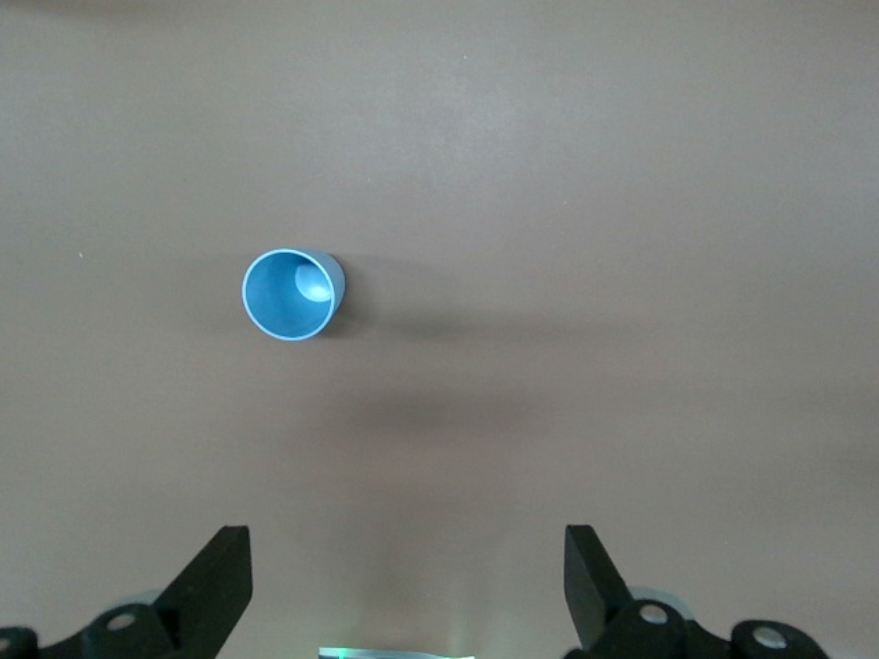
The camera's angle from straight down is 14°.
